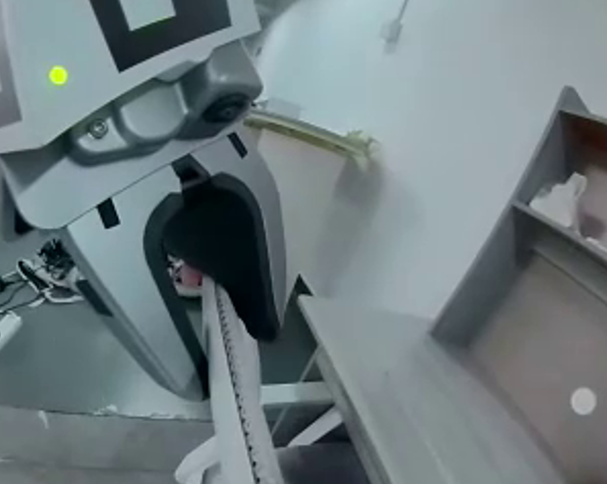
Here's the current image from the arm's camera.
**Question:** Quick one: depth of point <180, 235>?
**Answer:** 6.6 inches

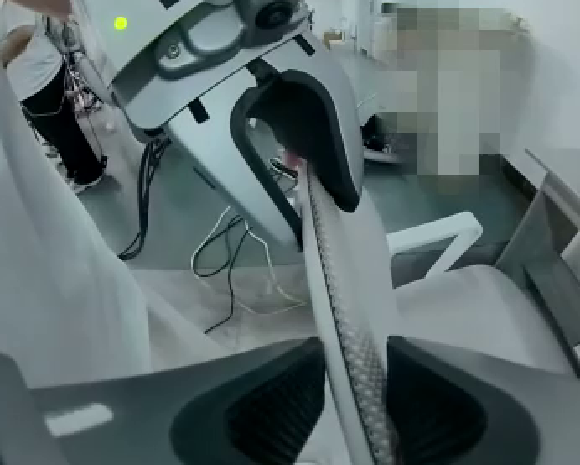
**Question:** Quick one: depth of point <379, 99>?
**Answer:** 81.9 inches

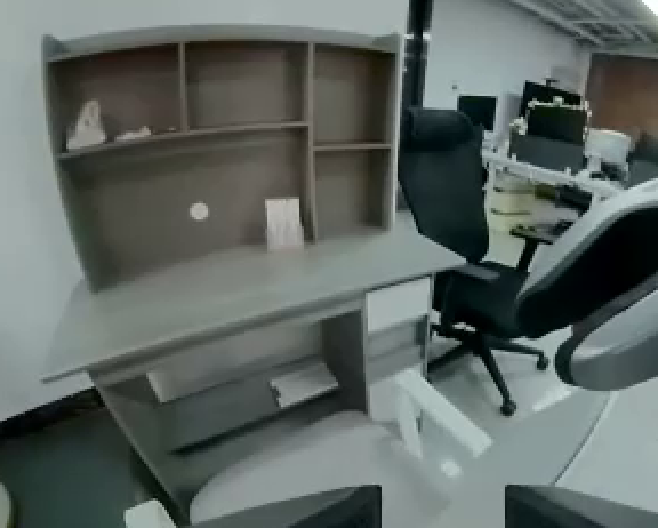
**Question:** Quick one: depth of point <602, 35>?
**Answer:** 157.7 inches

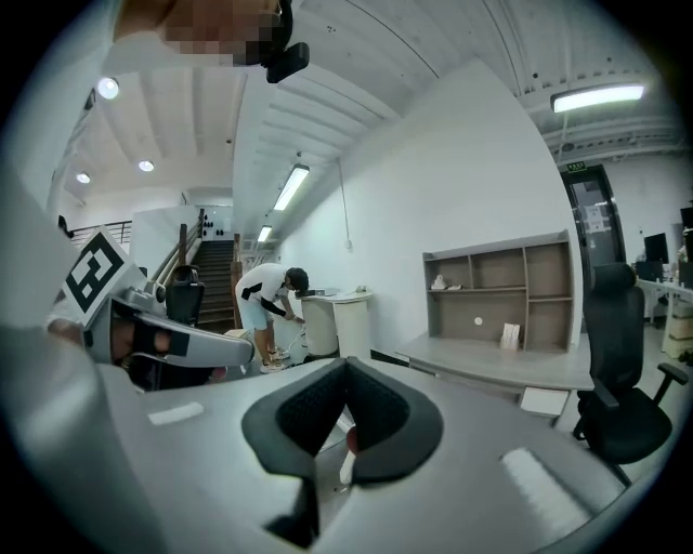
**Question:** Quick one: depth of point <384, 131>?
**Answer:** 52.6 inches

